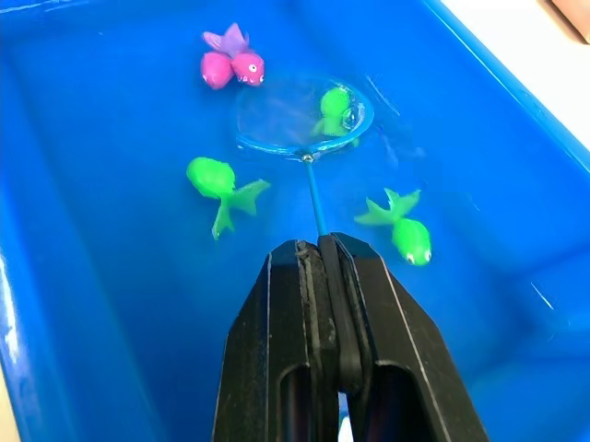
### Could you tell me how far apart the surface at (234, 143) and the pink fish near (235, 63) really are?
That's roughly 4.3 centimeters.

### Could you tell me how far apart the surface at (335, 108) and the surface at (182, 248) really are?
That's roughly 9.7 centimeters.

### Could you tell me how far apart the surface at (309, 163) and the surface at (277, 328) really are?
That's roughly 12.0 centimeters.

